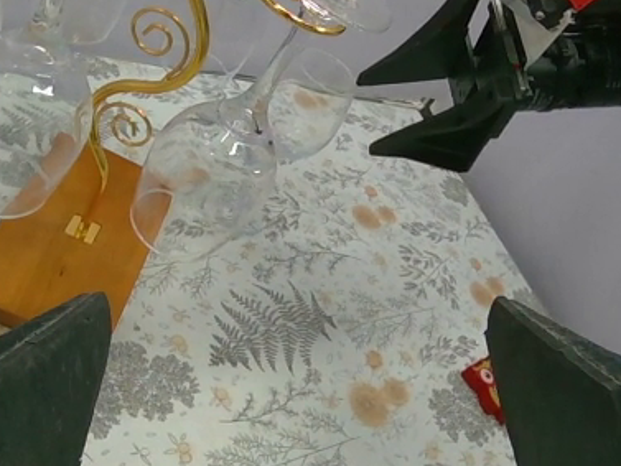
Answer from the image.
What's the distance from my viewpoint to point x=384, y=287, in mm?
744 mm

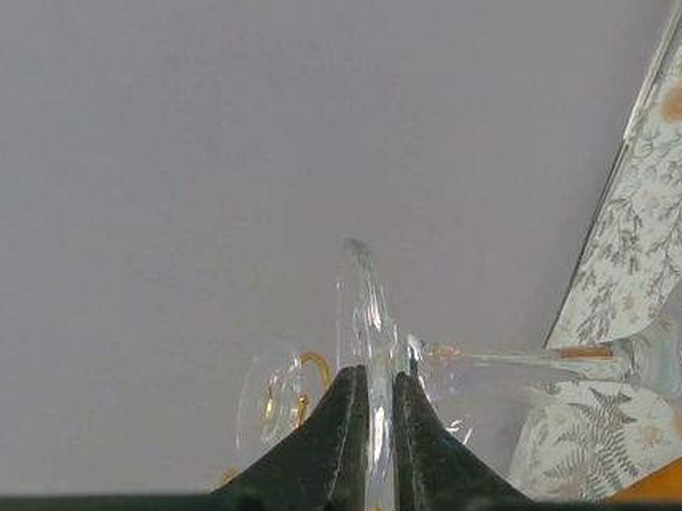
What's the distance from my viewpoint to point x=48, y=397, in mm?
487 mm

